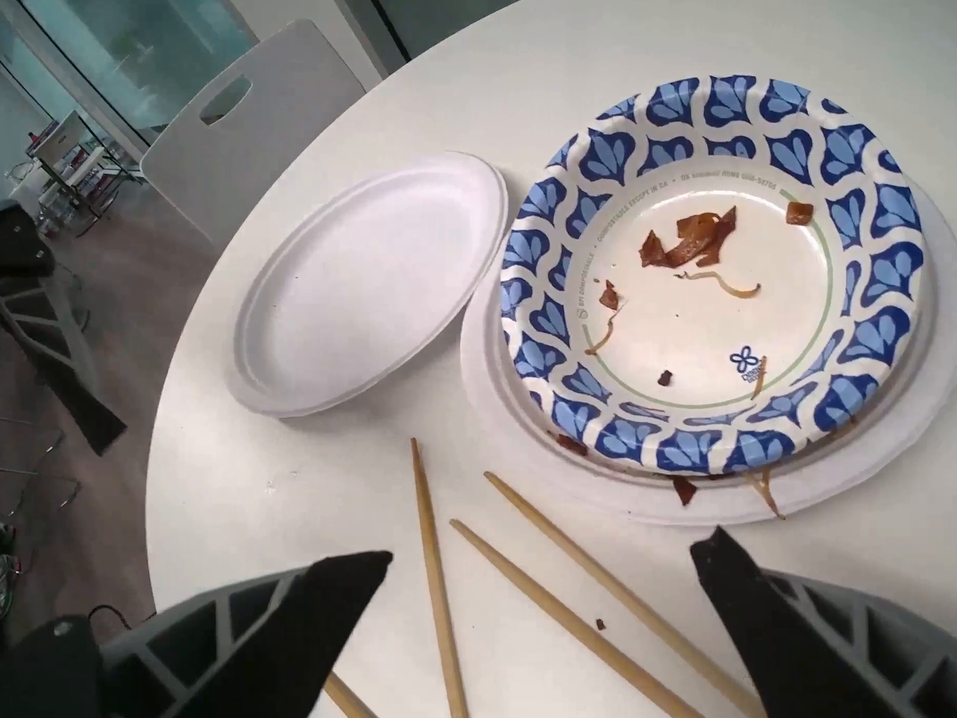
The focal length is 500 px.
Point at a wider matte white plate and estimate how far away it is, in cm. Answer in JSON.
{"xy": [371, 277], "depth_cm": 38.8}
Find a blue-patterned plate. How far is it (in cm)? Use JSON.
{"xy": [777, 366], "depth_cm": 22.2}
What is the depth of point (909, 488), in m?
0.191
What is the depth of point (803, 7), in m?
0.381
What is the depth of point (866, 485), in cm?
19.9
